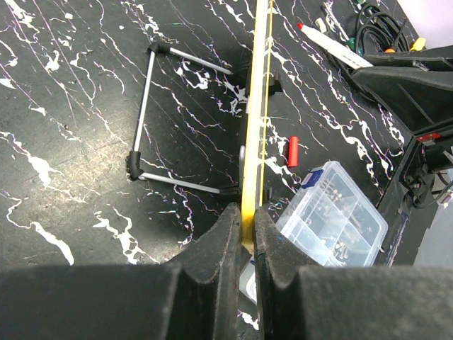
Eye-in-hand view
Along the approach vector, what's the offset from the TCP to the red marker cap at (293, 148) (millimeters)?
206mm.
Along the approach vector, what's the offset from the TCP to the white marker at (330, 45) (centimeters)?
The white marker at (330, 45): 15.7cm.
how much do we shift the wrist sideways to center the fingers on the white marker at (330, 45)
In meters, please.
0.067m right.
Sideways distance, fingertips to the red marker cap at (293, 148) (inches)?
About 2.3in right.
